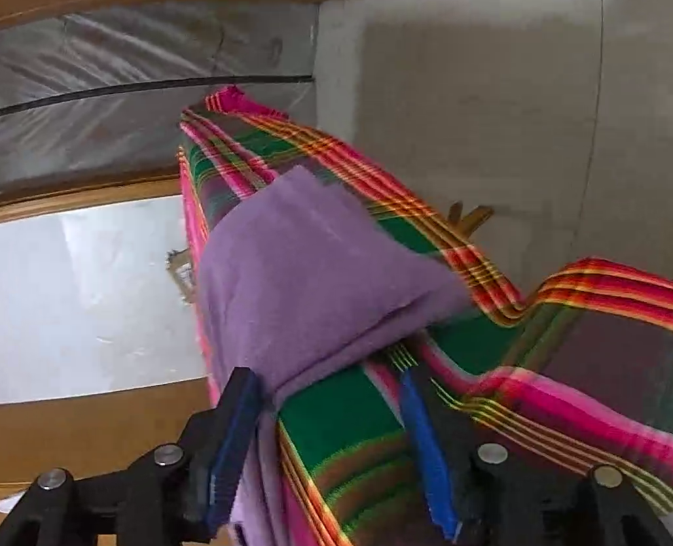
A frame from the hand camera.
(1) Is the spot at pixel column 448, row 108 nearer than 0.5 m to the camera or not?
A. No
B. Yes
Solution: A
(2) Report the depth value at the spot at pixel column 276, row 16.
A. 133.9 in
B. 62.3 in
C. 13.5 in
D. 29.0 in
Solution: B
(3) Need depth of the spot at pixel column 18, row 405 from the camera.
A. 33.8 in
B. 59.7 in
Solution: B
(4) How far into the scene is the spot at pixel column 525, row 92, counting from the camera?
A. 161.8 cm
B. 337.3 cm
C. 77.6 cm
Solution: C
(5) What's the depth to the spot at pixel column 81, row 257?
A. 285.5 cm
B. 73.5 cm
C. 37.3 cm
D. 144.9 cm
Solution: D
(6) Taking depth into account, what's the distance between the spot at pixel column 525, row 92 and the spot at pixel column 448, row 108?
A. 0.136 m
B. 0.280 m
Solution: B
